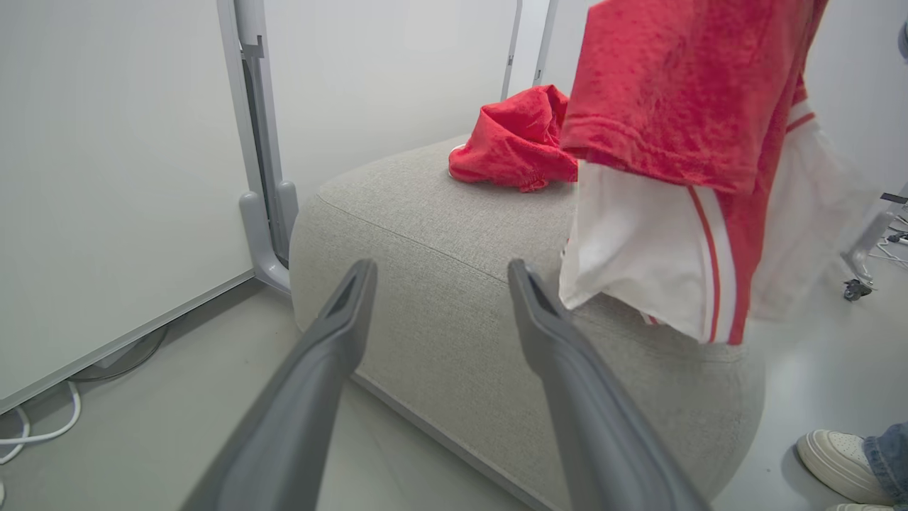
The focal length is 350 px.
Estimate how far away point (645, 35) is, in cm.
17.6
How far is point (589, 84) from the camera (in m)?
0.19
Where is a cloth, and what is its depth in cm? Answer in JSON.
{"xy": [512, 157], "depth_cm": 38.3}
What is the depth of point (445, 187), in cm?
42.7
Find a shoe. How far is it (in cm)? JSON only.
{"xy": [831, 449], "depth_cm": 50.2}
